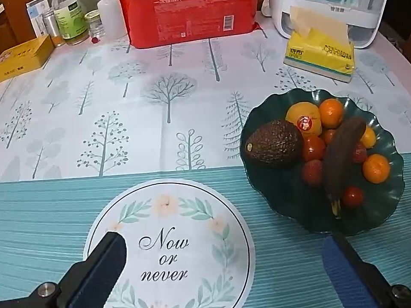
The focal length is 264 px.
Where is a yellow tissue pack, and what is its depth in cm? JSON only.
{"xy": [321, 55], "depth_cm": 42.5}
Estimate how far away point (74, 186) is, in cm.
32.5
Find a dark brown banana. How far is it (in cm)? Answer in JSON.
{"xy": [340, 159], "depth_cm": 27.8}
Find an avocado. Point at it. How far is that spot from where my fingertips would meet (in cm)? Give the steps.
Where the fingertips would meet: at (220, 232), depth ~ 13.1 cm
Avocado: at (274, 142), depth ~ 29.5 cm
Ahead = object depth - fingertip depth = 29.5 - 13.1 = 16.4 cm
Right of the fingertips ~ 6.1 cm
Down from the fingertips ~ -5.9 cm
Straight-line distance = sqrt(ahead**2 + right**2 + down**2) = sqrt(16.4**2 + 6.1**2 + (-5.9)**2) = 18.5 cm
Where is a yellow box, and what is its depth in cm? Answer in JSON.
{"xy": [19, 58], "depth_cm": 47.1}
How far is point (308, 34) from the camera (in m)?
0.419
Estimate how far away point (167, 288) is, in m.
0.257
